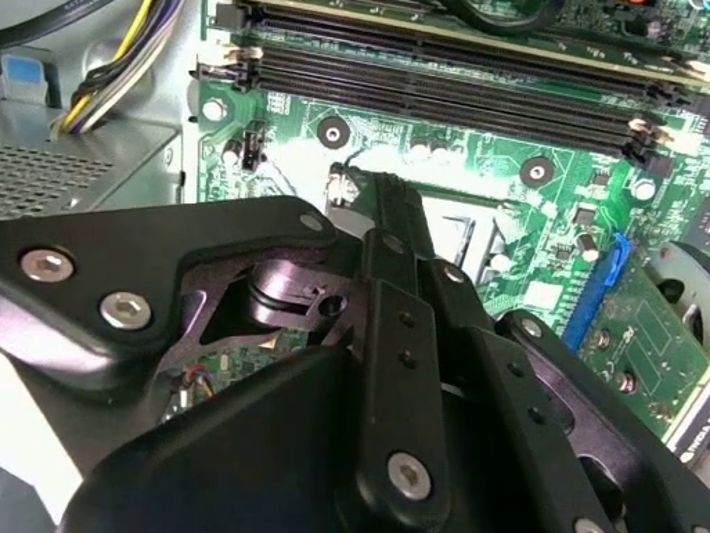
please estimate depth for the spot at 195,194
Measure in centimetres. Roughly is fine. 22 centimetres
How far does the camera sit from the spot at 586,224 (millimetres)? 206 millimetres
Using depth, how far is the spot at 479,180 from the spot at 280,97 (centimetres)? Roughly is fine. 8 centimetres
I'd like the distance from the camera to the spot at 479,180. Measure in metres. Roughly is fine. 0.20 metres
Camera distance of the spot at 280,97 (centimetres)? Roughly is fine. 19 centimetres
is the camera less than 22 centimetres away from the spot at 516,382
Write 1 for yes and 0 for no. 1
